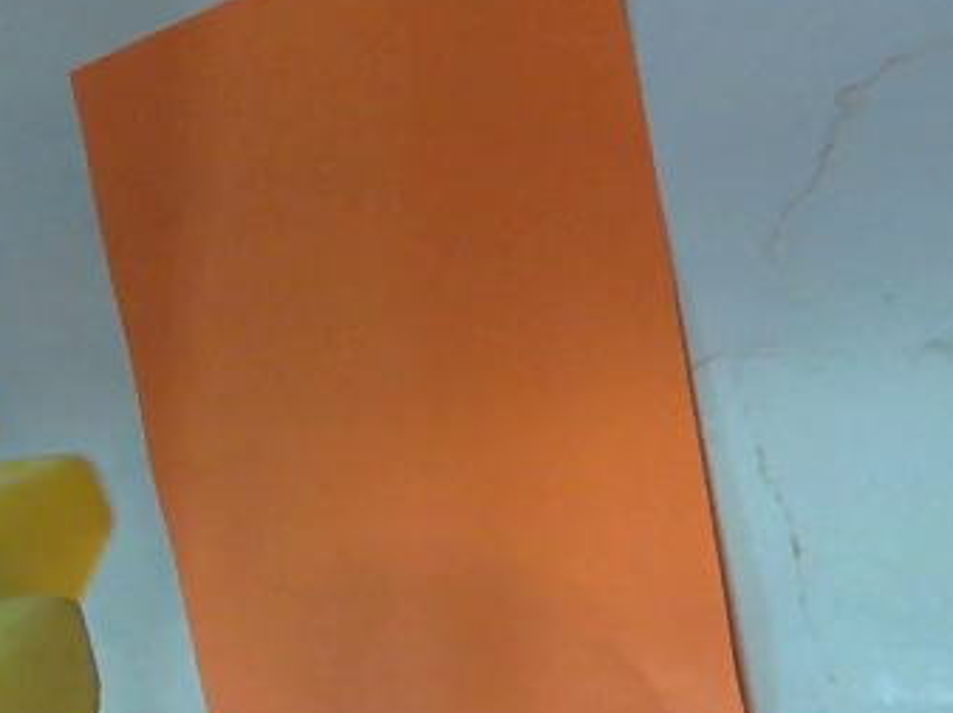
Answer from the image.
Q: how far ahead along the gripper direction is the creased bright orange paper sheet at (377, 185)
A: 6.0 in
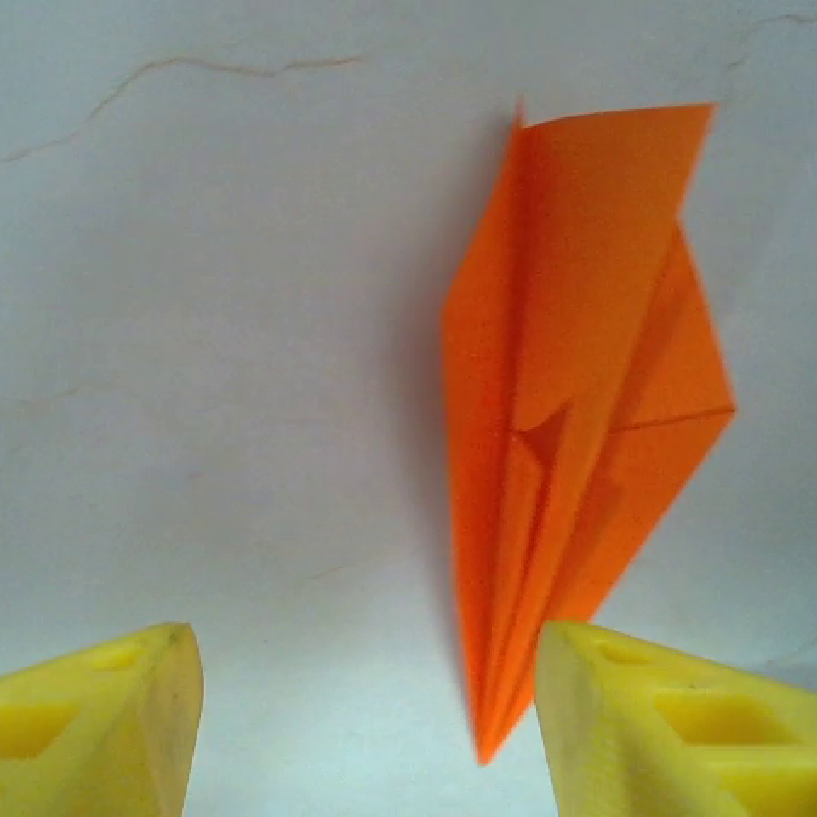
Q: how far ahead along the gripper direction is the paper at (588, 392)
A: 3.9 in
